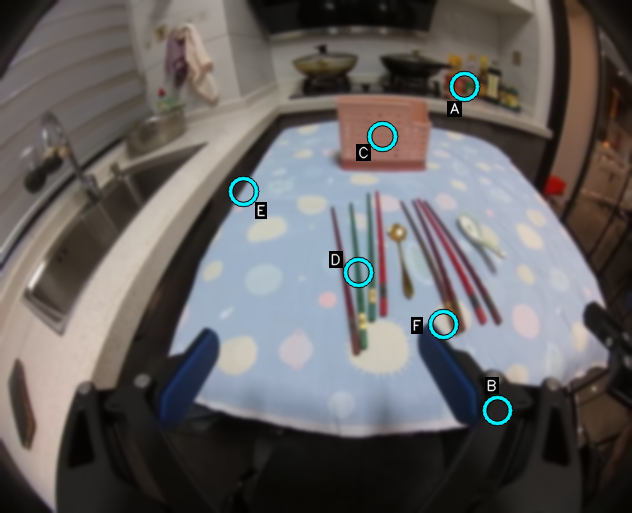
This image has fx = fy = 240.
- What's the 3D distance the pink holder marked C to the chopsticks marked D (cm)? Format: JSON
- {"answer_cm": 28.2}
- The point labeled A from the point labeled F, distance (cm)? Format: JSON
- {"answer_cm": 140.9}
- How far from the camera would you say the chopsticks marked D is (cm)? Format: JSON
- {"answer_cm": 28.7}
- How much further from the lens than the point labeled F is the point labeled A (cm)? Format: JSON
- {"answer_cm": 68.8}
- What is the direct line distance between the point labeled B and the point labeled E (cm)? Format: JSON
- {"answer_cm": 48.6}
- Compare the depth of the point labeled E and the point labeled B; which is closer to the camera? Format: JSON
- {"answer": "point labeled B"}
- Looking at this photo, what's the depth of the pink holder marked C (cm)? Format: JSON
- {"answer_cm": 40.7}
